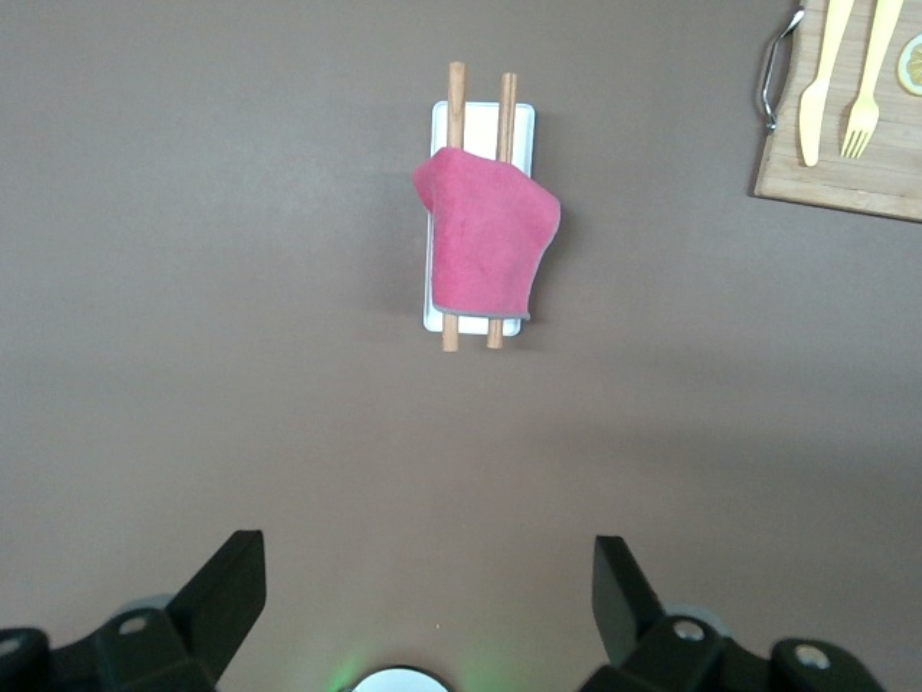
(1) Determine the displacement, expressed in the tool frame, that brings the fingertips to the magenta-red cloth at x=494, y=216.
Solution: right: 3.5 centimeters, then up: 15.0 centimeters, then forward: 33.4 centimeters
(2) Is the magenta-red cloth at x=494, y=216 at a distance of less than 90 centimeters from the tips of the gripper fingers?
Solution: yes
